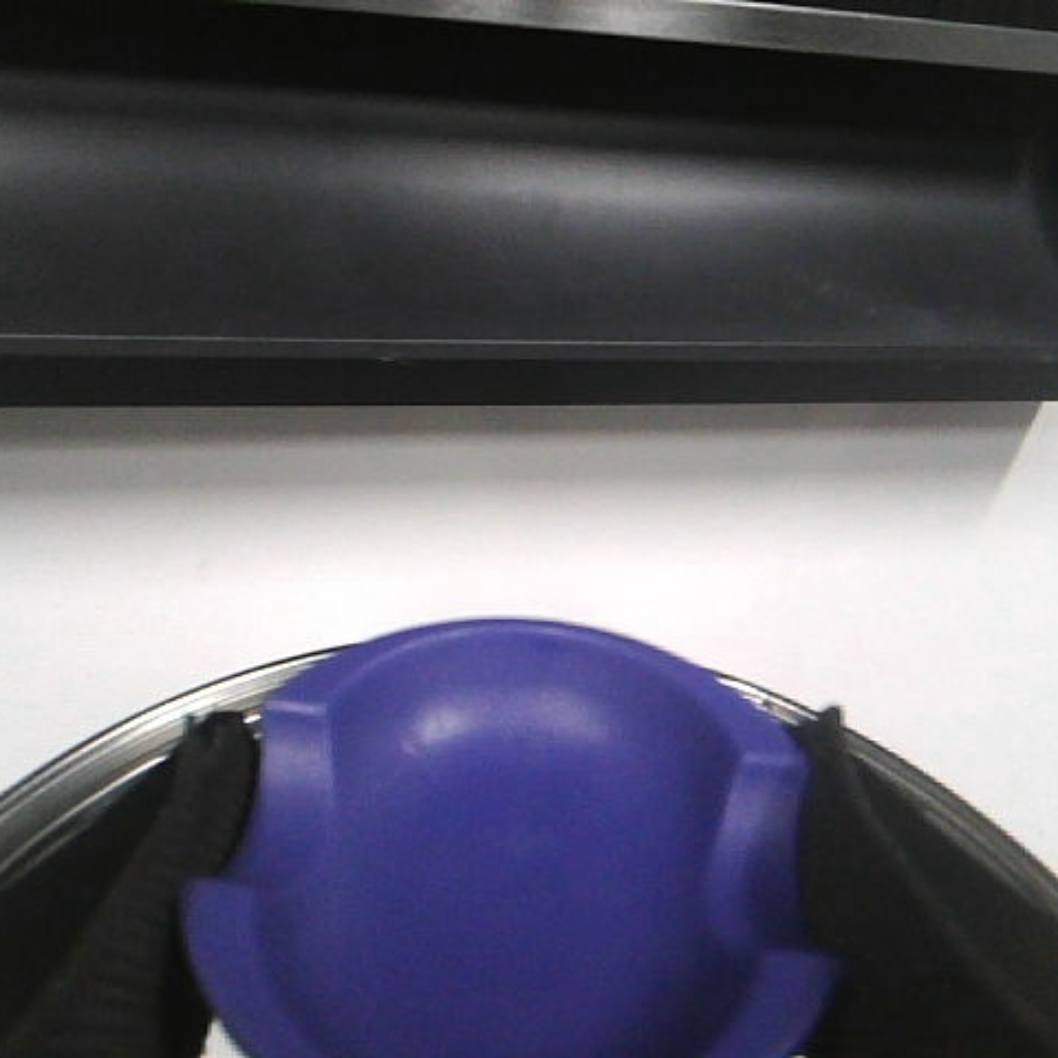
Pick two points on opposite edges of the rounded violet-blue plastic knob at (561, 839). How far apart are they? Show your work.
Physical size ≈ 5.2 cm
Opposite edges: (243, 839), (796, 839)
Size in the image = 796 - 243 = 553 px
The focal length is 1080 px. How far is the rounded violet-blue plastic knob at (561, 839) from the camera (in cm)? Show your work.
Distance from the camera = focal length · physical size / size in the image = 1080 · 5.2 / 553 = 10.2 cm
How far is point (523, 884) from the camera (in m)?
0.110
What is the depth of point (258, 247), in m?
0.355
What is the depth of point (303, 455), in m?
0.414
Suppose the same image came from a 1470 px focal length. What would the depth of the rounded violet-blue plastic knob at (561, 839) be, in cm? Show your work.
Distance from the camera = focal length · physical size / size in the image = 1470 · 5.2 / 553 = 13.8 cm
